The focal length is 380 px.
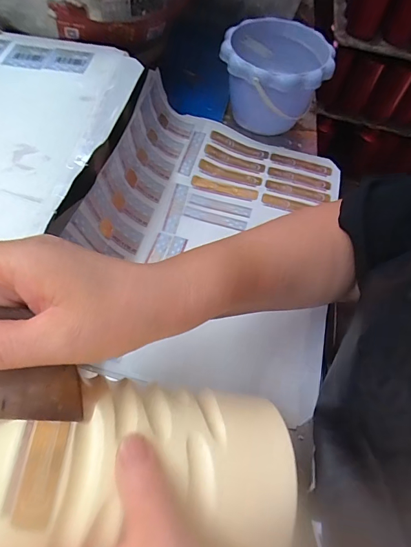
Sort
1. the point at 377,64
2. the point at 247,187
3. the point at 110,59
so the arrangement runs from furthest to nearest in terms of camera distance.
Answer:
the point at 377,64 > the point at 247,187 > the point at 110,59

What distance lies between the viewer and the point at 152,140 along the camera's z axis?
20.10 inches

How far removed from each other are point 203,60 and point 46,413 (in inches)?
26.78

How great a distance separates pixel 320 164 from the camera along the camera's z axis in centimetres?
56.5

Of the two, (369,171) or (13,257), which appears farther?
(369,171)

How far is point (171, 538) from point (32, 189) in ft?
0.927

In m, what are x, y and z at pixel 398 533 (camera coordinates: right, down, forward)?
(0.114, 0.154, 0.221)

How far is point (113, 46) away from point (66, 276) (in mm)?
359

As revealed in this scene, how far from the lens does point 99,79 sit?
1.319ft

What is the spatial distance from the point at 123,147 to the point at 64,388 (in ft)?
1.040

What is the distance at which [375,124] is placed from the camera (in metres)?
1.237

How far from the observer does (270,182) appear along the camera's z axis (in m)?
0.534

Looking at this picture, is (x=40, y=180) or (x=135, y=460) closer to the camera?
(x=135, y=460)

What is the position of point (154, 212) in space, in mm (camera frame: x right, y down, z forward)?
(-66, -78, 479)

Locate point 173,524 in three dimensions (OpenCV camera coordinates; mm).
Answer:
(-16, 122, 183)

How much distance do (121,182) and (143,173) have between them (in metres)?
0.052

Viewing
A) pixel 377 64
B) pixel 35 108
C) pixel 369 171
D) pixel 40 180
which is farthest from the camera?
pixel 369 171

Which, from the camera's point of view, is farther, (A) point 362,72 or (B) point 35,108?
(A) point 362,72

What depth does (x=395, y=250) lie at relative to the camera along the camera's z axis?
27.4 cm

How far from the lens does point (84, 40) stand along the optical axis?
1.426 feet

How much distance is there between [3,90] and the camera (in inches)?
15.26

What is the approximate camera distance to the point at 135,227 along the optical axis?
18.05 inches

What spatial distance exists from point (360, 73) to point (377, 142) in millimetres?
256
